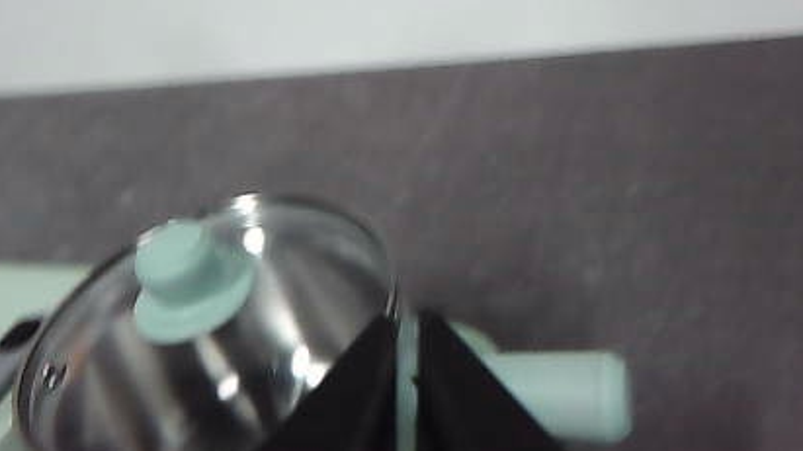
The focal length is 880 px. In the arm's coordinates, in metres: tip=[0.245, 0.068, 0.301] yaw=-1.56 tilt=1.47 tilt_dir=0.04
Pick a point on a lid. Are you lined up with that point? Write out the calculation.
Lid: at (215, 350)
Spot straight below the gripper: below the picture
Gap right in the picture ≈ -0.109 m
Gap up in the picture ≈ 0.163 m
Picture right, in the arm's axes = (cos(yaw), sin(yaw)) = (cos(-1.56), sin(-1.56)) = (0.011, -1.000)
Picture up, in the arm's axes = (-sin(yaw), cos(yaw)) = (1.000, 0.011)
Move = gap right × picture right + gap up × picture up = -0.109 × (0.011, -1.000) + 0.163 × (1.000, 0.011) = (0.162, 0.111) m
Target = tip + move = (0.245, 0.068) + (0.162, 0.111) = (0.407, 0.179) m
Distance to move = √(0.162² + 0.111²) = 0.196 m
Lined up (within 0.02 m)? 0.196 ≥ 0.02, so no
